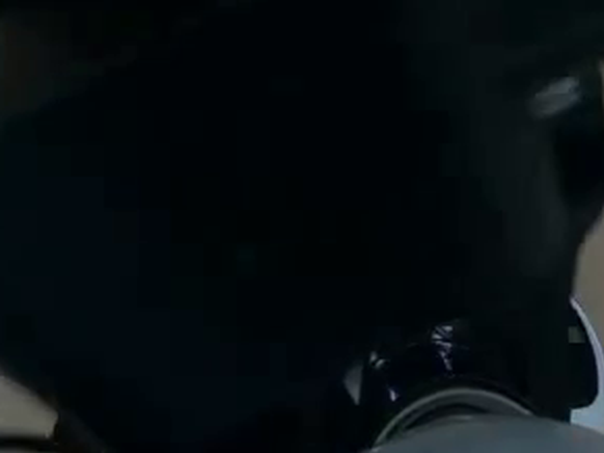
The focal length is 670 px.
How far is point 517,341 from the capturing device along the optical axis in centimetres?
13.1

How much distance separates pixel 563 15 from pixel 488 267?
1.8 cm

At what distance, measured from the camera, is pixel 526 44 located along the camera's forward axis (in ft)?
0.138

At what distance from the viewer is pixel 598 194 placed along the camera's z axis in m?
0.096

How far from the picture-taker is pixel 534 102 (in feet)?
0.145

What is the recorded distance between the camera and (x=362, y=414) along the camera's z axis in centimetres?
14.5

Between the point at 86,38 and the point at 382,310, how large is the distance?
0.026m

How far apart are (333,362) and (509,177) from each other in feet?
0.064

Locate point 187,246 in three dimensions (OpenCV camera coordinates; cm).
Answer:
(-0.7, 0.1, 4.6)

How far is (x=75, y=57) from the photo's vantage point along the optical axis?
0.134 feet

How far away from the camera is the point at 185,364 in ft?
0.167

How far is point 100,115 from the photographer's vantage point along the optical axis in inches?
1.62

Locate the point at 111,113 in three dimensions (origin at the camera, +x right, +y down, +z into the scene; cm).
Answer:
(-1.0, -0.6, 4.1)

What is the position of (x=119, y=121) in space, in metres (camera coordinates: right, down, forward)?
(-0.010, -0.006, 0.041)

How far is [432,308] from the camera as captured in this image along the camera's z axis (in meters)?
0.051

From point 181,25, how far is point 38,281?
19mm
